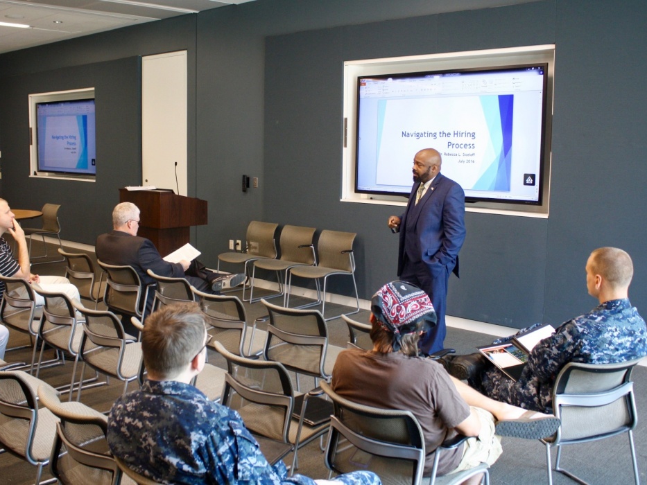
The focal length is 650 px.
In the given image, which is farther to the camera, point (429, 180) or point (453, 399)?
point (429, 180)

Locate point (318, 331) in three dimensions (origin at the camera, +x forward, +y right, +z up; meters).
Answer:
(3.66, -0.03, -0.50)

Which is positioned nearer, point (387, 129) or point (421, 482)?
point (421, 482)

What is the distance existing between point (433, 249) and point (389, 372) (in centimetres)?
291

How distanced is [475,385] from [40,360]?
2797mm

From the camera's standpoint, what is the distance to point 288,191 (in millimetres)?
7626

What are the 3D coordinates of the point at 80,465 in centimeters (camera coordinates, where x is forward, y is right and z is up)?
(236, -88, -81)

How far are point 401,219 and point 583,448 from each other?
7.73 feet

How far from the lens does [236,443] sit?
181 centimetres

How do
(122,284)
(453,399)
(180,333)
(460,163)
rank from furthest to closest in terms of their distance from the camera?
(460,163)
(122,284)
(453,399)
(180,333)

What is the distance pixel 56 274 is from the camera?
28.7ft

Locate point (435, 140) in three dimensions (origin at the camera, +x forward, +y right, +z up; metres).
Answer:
(6.38, 1.10, 1.00)

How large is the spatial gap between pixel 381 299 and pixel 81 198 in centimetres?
955

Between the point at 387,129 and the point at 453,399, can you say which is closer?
the point at 453,399

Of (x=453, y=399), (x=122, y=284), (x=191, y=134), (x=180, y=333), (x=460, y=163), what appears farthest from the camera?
(x=191, y=134)

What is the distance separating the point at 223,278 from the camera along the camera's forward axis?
5869mm

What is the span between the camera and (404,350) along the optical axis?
235 cm

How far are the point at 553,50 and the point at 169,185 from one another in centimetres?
562

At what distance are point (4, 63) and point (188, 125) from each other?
21.3 feet

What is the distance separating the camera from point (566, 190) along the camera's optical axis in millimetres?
5522

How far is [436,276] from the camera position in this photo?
5.13m

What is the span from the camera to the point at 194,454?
1.78 meters

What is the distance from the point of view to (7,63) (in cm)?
1292
